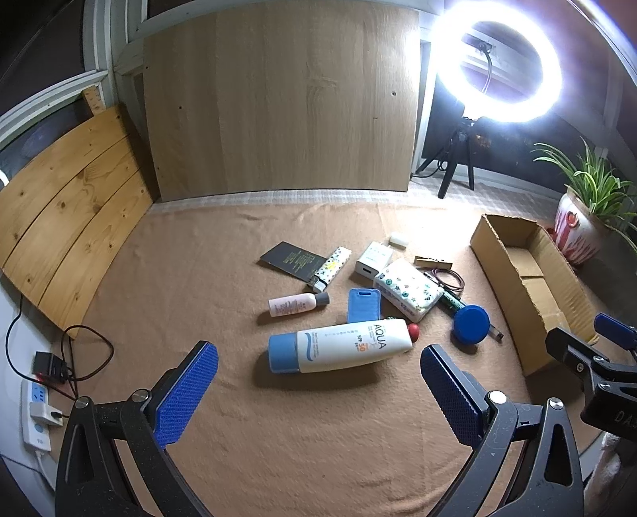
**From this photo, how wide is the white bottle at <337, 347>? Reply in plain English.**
To grasp the white bottle at <337, 347>, the gripper must open about 4.2 cm.

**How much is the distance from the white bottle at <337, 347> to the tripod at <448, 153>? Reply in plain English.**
The actual distance between the white bottle at <337, 347> and the tripod at <448, 153> is close to 47.5 cm.

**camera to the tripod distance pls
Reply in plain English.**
From the viewpoint of this photo, the tripod is 43.9 cm away.

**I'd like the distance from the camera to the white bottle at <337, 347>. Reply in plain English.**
Along the camera's viewing axis, the white bottle at <337, 347> is 22.6 cm out.

